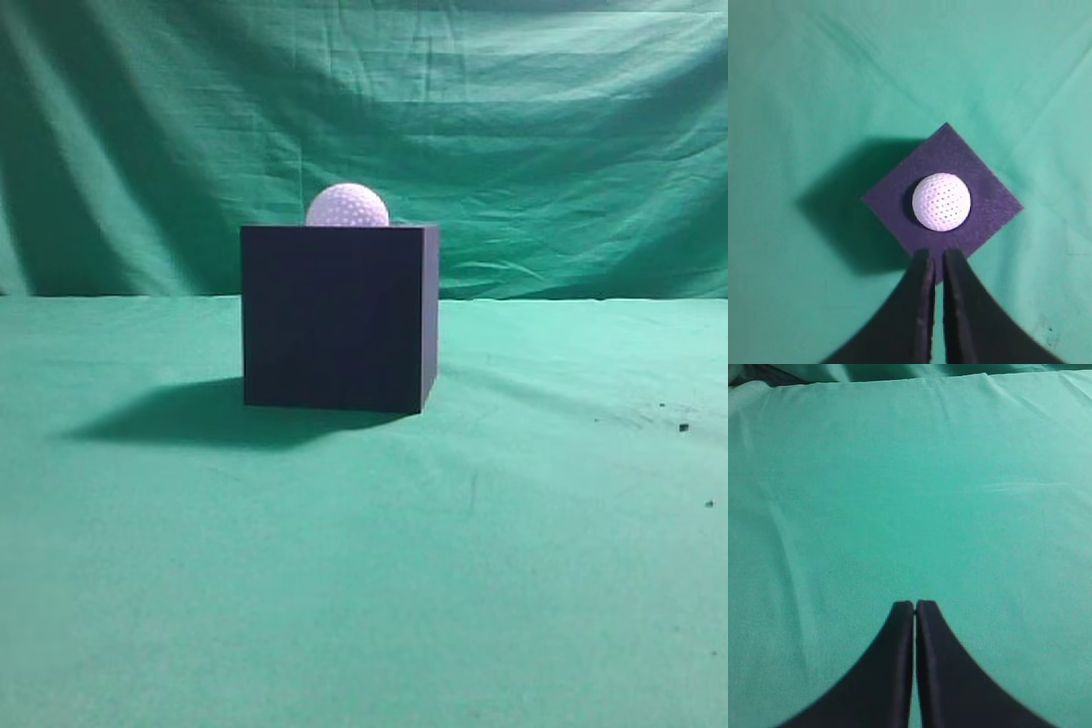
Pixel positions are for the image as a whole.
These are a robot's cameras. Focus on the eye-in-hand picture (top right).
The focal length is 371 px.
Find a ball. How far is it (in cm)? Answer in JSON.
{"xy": [941, 201], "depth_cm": 25.6}
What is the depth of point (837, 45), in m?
0.367
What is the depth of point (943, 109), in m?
0.356
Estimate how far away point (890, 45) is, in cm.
36.4
